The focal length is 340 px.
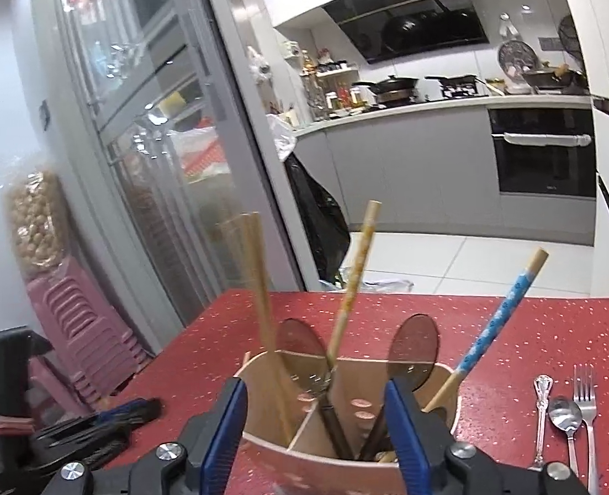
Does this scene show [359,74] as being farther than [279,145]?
Yes

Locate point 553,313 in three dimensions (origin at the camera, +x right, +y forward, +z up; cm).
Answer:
(33.0, 35.6, -7.4)

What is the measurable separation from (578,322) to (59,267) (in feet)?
5.30

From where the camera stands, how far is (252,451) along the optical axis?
19.7 cm

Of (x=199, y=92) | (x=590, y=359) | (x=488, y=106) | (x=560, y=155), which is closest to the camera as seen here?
(x=590, y=359)

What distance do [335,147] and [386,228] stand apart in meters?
0.62

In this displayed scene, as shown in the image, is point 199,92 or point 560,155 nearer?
point 199,92

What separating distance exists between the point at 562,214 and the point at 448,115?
0.78m

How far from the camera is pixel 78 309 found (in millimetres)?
1213

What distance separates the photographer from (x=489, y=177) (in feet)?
5.21

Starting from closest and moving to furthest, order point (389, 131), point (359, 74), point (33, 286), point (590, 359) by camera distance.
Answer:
point (590, 359) → point (33, 286) → point (389, 131) → point (359, 74)

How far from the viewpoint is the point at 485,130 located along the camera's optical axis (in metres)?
1.50

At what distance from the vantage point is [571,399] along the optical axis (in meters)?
0.23

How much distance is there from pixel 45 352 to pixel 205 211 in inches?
42.50

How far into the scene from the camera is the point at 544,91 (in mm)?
1303

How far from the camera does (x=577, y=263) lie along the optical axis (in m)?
1.26

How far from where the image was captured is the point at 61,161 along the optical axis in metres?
1.18

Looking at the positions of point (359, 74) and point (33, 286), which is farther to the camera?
point (359, 74)

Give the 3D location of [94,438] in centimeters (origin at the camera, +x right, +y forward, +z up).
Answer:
(-13.1, 15.4, -11.1)

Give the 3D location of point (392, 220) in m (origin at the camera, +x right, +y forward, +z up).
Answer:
(0.555, 2.120, 0.183)

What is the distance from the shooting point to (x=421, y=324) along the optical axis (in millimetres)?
190

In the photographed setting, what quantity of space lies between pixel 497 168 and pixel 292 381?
5.652 ft

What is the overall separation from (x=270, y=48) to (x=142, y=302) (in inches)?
78.19
